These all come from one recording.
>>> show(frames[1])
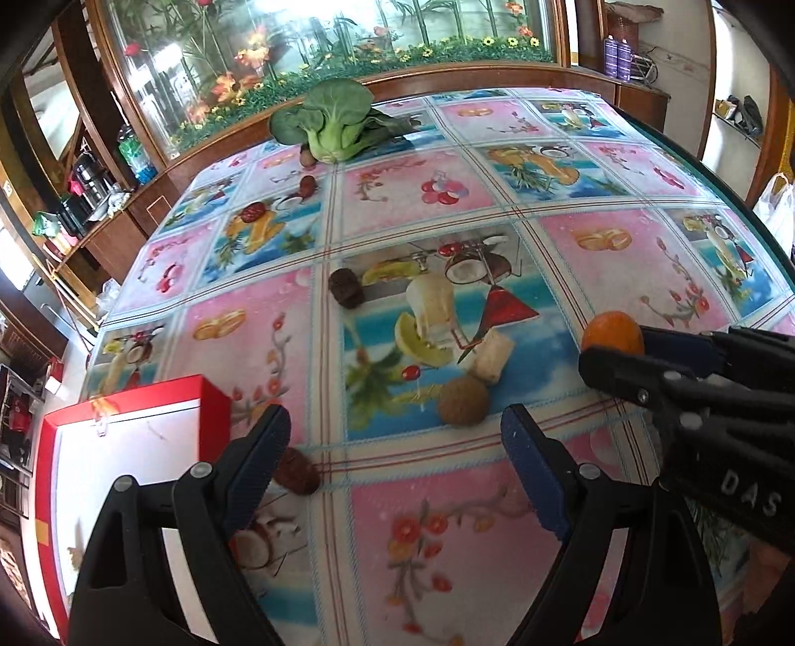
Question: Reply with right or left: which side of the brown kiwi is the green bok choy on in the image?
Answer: left

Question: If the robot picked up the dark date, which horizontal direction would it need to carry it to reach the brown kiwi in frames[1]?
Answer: right

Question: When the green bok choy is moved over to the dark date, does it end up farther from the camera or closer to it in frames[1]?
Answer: closer

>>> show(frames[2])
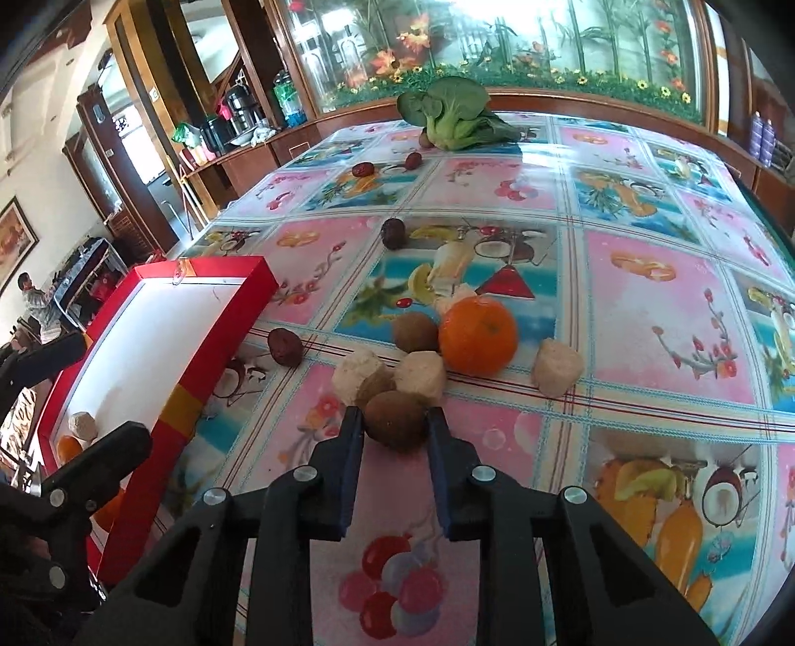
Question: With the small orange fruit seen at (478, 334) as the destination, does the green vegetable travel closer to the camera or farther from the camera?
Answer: closer

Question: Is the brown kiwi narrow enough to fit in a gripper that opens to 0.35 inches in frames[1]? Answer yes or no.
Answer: No.

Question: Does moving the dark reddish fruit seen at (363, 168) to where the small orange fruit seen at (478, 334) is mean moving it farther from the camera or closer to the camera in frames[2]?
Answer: closer

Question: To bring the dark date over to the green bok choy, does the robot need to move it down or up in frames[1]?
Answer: up

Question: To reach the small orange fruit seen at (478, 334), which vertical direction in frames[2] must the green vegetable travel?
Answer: down

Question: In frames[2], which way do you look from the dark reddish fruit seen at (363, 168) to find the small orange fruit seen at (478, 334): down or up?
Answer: down

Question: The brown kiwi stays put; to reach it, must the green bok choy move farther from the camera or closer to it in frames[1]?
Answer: closer

